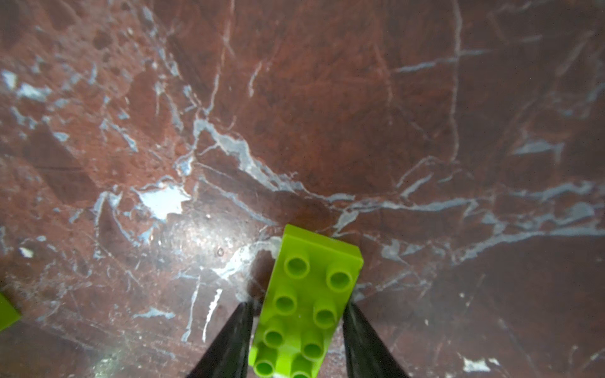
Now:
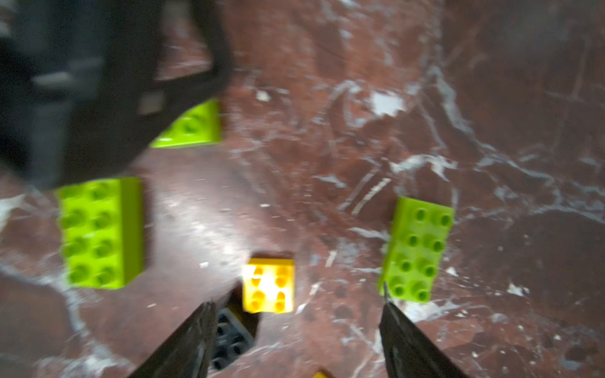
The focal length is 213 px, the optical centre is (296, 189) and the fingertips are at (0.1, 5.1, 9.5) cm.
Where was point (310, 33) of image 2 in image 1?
[22, 157]
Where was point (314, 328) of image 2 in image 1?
out of view
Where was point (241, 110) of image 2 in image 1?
[16, 276]
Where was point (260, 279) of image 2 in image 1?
out of view
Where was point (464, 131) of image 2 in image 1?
[291, 190]
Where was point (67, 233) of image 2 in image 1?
out of view
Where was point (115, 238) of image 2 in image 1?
out of view
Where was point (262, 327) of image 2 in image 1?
out of view
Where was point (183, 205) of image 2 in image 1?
out of view
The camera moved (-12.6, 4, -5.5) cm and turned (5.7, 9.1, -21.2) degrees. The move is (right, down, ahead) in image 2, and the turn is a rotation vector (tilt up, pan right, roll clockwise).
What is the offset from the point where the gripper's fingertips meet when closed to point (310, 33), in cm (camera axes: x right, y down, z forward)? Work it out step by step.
Same point in image 1: (22, 157)
Lens distortion: small
With the camera's turn undone = (22, 157) rotated by (-5.7, -9.1, 21.2) degrees = (-40, 49)
Shift in x = -40 - 310 = -350 px
Pixels from centre = -40 - 296 = -336 px
Depth = (focal length × move right - pixels from centre × move ahead) / shift = (213 × (-12.6) - (-336) × (-5.5)) / (-350) = (-2683.8 - 1848) / (-350) = -4531.8 / (-350) = 12.9 cm
Right of the camera ≈ 0.9 cm
Down from the camera ≈ -8.8 cm
Offset = (right, down, depth) - fingertips = (0.9, -8.8, 12.9) - (0.1, 5.1, 9.5) = (0.8, -13.9, 3.4) cm
Between the fingers? no
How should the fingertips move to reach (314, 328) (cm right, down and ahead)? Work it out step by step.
Same point in image 1: out of view, so can't triangulate
Depth by eye ≈ 15.8 cm
Right of the camera ≈ 1.4 cm
Down from the camera ≈ 9.7 cm
Offset = (right, down, depth) - fingertips = (1.4, 9.7, 15.8) - (0.1, 5.1, 9.5) = (1.3, 4.6, 6.3) cm
Between the fingers? no
